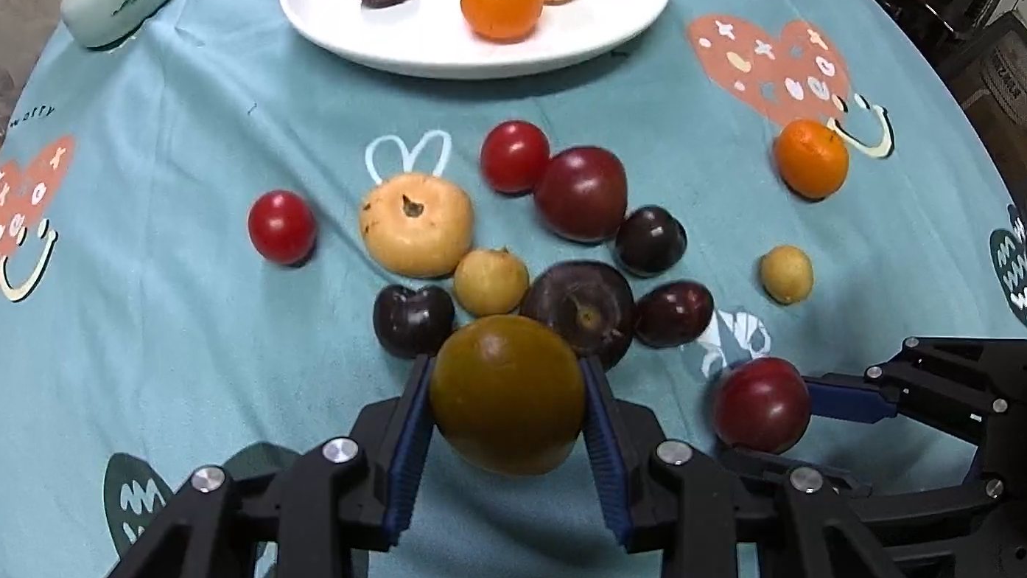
Operator: Would a 9 cm slot accommodate the brownish-green round fruit near 507,392 widthwise? Answer yes or no.
Robot: yes
Operator: Give me the depth of the white plate near 329,3. Give it in centimetres.
Robot: 24.8
Operator: The brownish-green round fruit near 507,392 is how far from the camera (centimetres)?
Robot: 9.5
